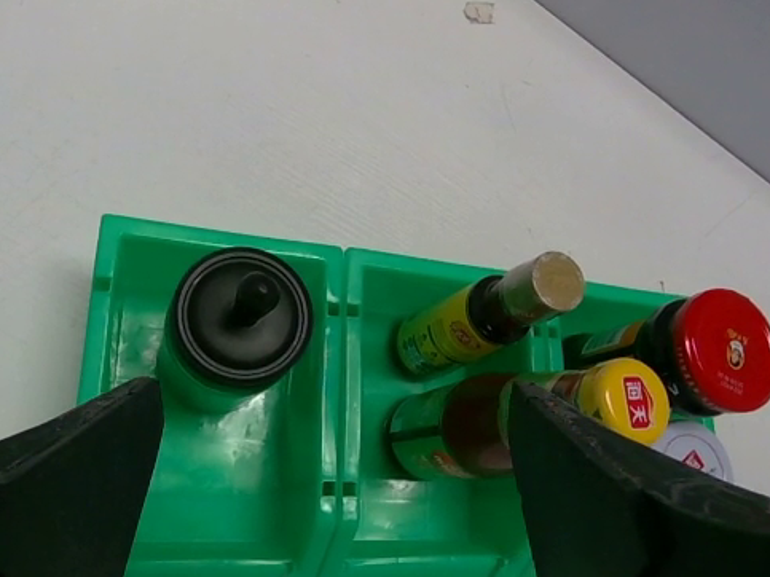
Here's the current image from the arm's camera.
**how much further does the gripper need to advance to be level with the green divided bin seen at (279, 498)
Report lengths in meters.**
0.068

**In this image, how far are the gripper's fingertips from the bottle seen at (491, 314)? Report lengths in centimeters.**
17.0

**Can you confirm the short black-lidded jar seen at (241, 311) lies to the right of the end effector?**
No

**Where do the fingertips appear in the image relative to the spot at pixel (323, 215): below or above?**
Below

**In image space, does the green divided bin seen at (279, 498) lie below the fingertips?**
Yes

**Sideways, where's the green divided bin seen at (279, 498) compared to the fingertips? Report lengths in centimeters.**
left 3.8

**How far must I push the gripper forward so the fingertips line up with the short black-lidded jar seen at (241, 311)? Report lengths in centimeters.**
8.1

